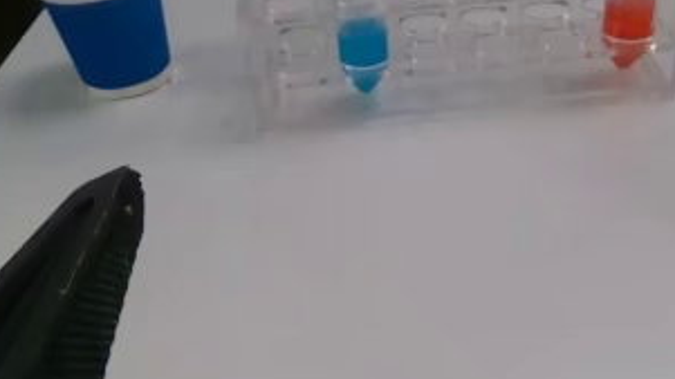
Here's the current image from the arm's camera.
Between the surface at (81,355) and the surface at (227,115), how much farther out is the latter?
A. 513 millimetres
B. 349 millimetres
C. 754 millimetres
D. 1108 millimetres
B.
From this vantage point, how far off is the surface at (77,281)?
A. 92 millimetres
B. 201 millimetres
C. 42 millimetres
A.
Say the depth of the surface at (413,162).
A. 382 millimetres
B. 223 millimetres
A.
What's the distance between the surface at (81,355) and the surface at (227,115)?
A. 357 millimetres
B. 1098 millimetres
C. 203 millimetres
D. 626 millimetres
A.
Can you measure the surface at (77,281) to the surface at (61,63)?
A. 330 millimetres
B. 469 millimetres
B.
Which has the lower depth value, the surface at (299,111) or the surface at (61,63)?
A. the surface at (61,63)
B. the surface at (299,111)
B.
